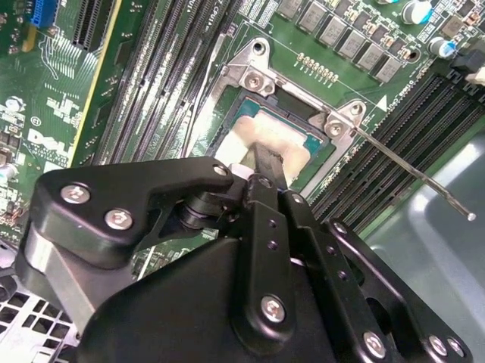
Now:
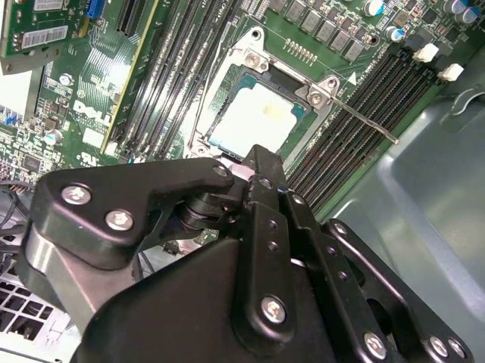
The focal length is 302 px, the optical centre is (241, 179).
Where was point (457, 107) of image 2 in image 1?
out of view
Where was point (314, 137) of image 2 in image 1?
[330, 173]
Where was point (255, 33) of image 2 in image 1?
[257, 46]
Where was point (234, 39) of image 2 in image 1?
[230, 54]
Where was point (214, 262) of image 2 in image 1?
on the gripper
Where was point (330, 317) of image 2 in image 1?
on the gripper
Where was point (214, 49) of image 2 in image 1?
[204, 66]
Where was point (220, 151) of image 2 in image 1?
hidden
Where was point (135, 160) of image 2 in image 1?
hidden
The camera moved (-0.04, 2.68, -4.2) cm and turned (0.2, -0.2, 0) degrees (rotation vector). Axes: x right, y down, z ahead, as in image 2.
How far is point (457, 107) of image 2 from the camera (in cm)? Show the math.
In image 1: out of view, so can't triangulate
Depth by eye ≈ 17.5 cm
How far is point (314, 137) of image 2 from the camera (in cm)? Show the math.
In image 1: (330, 173)
Lens distortion: small
Without the rotation = (330, 173) rotated by (-0.2, 0.2, 0) degrees = (331, 174)
Shift in y = 174 - 137 = 37 px
Pixels from centre = 174 - 179 = -5 px
Depth = (focal length * move down - pixels from centre * move ahead) / shift = (302 * 2.68 - (-5) * (-4.2)) / 37 = (809.36 - 21) / 37 = 788.36 / 37 = 21.3 cm
